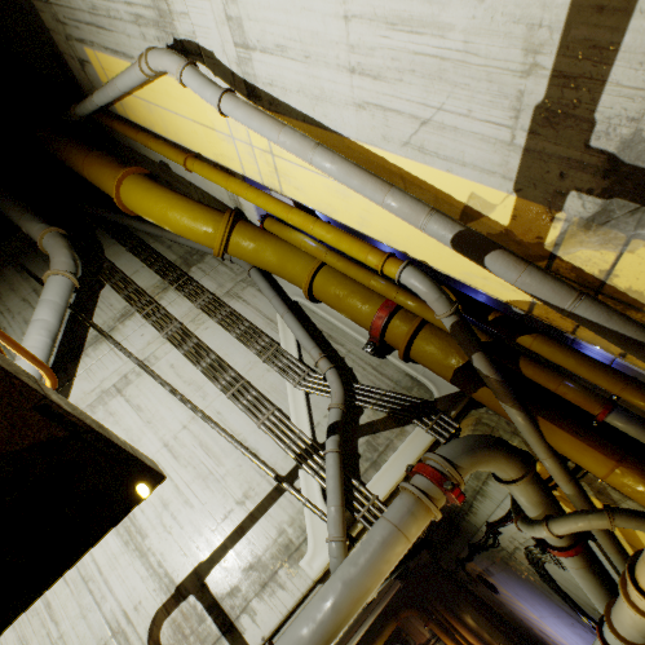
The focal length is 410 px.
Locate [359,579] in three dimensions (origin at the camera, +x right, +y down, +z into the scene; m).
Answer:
(0.44, 3.09, 4.76)

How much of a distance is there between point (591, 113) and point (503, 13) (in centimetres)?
92

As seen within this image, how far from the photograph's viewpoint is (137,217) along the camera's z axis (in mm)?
11033

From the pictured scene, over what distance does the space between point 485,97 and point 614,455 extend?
170 inches

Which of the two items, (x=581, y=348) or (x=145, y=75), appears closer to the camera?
(x=581, y=348)

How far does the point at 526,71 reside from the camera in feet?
10.5

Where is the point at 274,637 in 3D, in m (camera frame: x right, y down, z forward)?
(-0.62, 4.09, 5.04)

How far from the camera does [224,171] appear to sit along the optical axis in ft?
25.0

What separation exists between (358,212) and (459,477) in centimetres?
373

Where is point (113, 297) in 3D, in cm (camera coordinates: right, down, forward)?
(-477, -54, 928)

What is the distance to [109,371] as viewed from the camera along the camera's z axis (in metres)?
7.99

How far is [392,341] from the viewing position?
677 centimetres

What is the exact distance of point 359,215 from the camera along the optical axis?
18.6 ft

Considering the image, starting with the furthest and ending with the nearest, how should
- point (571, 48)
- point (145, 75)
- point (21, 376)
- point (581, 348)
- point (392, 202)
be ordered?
point (145, 75) → point (581, 348) → point (392, 202) → point (571, 48) → point (21, 376)

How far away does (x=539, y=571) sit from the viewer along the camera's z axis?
9470mm

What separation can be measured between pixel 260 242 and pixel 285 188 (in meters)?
1.60

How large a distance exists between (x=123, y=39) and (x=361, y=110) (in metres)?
5.15

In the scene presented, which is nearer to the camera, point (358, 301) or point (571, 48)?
point (571, 48)

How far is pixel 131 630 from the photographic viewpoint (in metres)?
5.21

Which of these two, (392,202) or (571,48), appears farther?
(392,202)

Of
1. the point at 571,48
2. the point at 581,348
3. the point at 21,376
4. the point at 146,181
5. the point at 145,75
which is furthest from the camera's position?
the point at 146,181

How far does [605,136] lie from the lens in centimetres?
310

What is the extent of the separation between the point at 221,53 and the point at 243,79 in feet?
1.35
